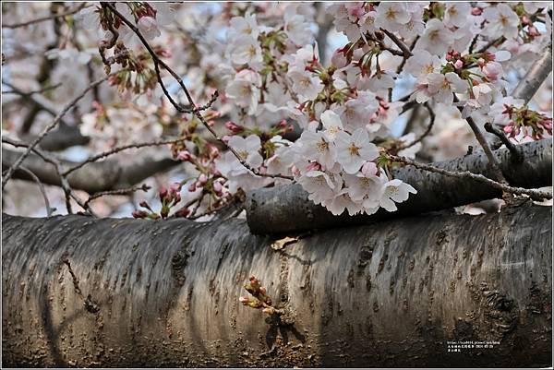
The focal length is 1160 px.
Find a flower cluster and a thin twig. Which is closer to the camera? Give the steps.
Flower cluster: at (520, 119), depth ~ 93.2 cm
Thin twig: at (475, 176), depth ~ 81.0 cm
Depths: 81.0 < 93.2
Answer: thin twig
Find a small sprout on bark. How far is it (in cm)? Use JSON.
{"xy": [258, 297], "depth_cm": 87.2}
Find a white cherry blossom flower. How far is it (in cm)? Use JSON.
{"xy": [355, 149], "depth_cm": 82.3}
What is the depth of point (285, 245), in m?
0.90
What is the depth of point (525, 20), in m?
1.13
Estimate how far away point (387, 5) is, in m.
0.87
